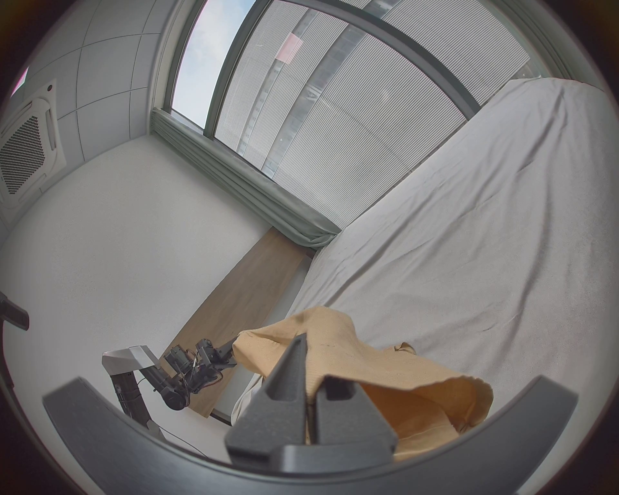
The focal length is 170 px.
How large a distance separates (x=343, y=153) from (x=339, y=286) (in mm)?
940

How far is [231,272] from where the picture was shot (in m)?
1.101

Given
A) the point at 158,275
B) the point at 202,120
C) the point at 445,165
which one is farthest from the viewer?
the point at 202,120

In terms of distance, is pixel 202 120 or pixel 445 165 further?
pixel 202 120

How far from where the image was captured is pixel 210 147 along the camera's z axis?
1220mm

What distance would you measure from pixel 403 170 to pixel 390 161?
0.361 ft

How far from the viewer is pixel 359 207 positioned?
1298mm

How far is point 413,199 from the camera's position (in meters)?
0.656

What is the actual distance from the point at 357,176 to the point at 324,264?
27.37 inches

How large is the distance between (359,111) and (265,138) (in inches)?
30.53

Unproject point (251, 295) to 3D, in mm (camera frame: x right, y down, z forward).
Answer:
(-394, 324, 1085)

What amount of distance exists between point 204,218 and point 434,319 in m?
1.541

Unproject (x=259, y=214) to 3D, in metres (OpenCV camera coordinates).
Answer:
(-0.444, -0.303, 1.446)

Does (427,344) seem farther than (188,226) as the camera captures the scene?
No

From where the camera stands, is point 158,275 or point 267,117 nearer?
point 158,275

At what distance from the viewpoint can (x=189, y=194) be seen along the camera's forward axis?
4.177 feet

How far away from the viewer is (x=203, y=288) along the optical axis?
974mm

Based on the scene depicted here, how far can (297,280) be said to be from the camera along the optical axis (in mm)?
1395

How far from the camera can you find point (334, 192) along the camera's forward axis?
1311 mm

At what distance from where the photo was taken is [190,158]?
1.333m

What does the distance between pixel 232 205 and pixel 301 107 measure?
1023mm

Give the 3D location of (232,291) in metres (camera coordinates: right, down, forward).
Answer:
(-0.511, 0.288, 1.036)

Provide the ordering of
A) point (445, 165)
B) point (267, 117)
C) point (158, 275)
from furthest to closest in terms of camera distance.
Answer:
1. point (267, 117)
2. point (158, 275)
3. point (445, 165)
